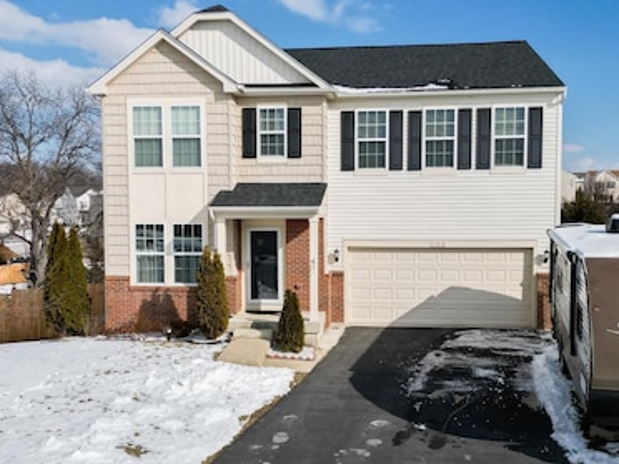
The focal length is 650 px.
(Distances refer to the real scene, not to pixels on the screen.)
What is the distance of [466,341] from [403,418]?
6130 millimetres

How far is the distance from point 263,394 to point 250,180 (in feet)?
23.0

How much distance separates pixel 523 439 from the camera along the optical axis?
29.1 feet

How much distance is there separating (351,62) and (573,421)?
1305 centimetres

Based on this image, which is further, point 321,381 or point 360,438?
point 321,381

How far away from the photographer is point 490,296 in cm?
1737

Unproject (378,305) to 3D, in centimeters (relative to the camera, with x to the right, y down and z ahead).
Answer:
(189, 201, 1786)

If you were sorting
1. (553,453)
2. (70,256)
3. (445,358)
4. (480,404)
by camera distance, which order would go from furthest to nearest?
(70,256) > (445,358) > (480,404) > (553,453)

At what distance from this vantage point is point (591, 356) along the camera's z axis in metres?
7.79

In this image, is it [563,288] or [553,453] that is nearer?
[553,453]

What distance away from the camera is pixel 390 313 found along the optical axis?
17.8m

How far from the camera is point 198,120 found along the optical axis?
53.3ft

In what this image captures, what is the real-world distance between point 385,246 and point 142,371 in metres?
7.78

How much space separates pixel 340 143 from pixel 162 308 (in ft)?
20.8

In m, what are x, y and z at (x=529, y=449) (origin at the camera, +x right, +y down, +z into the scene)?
(2.89, 2.86, 8.51)

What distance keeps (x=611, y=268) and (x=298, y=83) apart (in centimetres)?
1029

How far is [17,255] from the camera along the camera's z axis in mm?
48606

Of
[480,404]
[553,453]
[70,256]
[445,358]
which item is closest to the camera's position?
[553,453]

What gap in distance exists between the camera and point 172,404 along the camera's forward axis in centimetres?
1036

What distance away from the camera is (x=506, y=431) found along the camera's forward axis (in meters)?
9.23

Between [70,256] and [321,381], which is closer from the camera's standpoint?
[321,381]

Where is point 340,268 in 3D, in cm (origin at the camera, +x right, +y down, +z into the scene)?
(83, 100, 1772)

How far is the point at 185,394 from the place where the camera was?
35.7 feet
